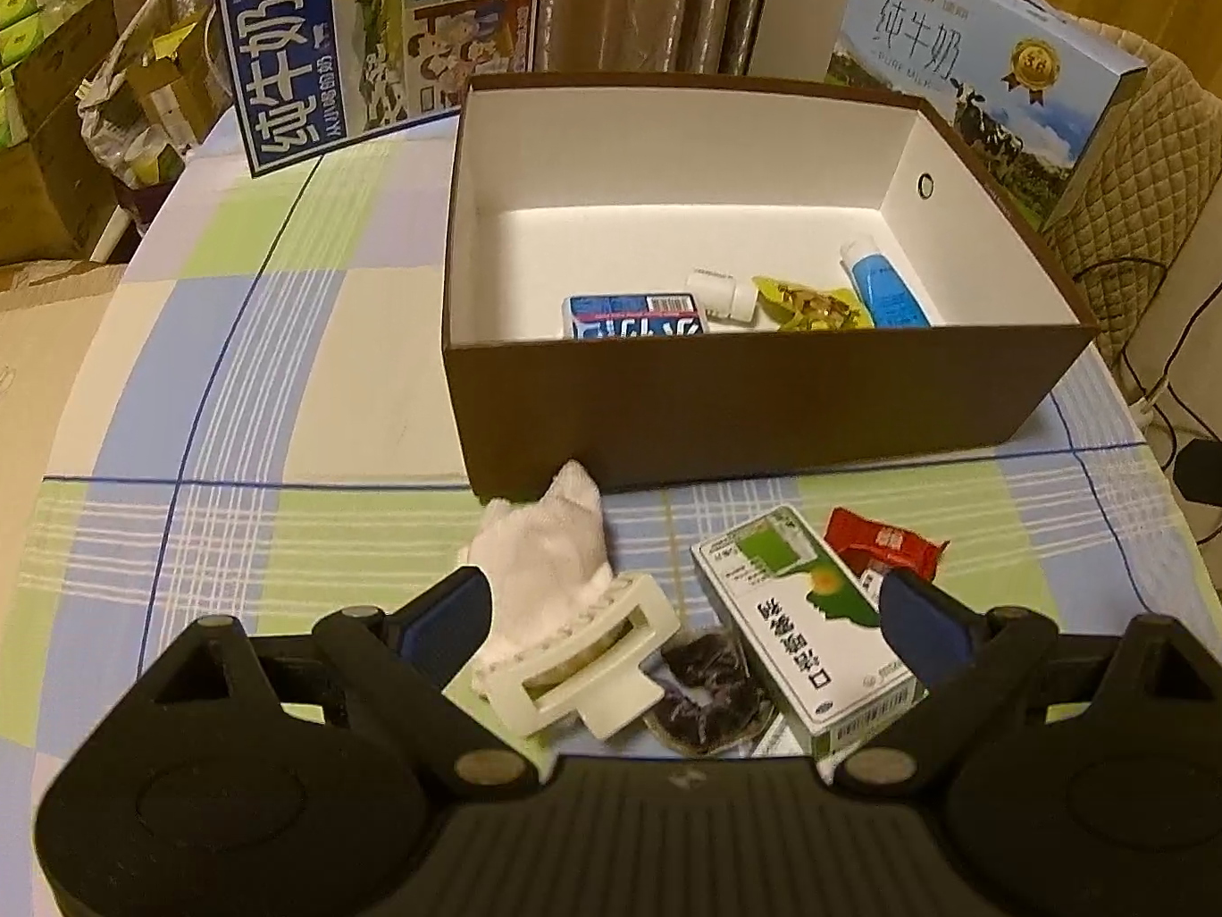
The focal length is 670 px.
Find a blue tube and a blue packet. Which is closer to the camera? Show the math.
Blue tube: at (883, 279), depth ≈ 46.0 cm
Blue packet: at (633, 314), depth ≈ 38.4 cm
Comparison: 38.4 < 46.0
Closer to the camera: blue packet
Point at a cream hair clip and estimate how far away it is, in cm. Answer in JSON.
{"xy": [581, 666], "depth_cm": 26.5}
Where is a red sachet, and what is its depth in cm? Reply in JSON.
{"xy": [883, 543], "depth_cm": 32.9}
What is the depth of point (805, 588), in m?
0.282
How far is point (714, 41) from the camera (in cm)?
131.9
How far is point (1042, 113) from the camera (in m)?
0.475
